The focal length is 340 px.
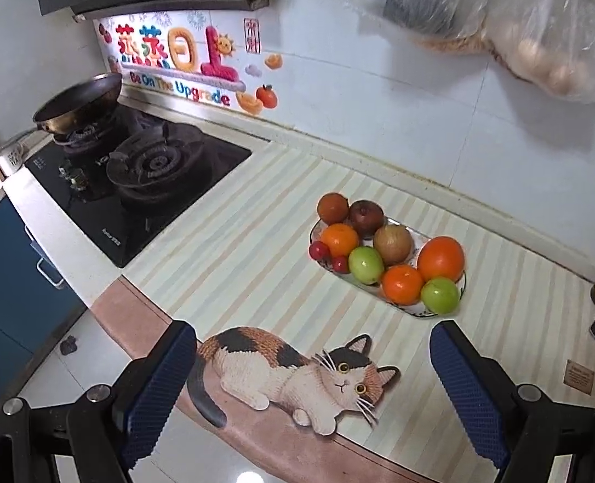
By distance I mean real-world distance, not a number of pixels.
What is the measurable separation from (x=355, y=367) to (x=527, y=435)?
0.427 metres

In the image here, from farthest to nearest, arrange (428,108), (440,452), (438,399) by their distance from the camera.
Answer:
(428,108) → (438,399) → (440,452)

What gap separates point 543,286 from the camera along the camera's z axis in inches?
20.30

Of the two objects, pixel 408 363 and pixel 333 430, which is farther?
pixel 408 363

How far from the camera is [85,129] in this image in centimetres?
81.5

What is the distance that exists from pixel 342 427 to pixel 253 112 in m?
0.710

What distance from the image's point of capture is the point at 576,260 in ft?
1.673

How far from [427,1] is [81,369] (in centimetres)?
165.5

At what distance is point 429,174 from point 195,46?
646 mm

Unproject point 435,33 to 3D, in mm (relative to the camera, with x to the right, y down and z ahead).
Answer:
(180, -273, 354)

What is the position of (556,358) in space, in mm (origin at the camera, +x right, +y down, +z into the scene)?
(442, 207, 425)

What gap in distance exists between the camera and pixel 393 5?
0.329 meters

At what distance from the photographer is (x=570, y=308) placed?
1.575 feet

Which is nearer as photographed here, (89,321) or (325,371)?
(325,371)

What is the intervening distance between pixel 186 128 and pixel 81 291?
0.465m

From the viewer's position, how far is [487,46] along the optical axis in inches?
14.19

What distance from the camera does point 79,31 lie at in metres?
0.839

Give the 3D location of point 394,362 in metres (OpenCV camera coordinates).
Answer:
(0.141, 0.179, 0.458)

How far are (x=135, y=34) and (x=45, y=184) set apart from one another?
1.719 ft

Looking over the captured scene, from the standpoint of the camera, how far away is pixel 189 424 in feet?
3.520

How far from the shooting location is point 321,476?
0.359m

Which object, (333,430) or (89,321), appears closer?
(333,430)

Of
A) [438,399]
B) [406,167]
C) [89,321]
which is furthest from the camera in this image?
[89,321]
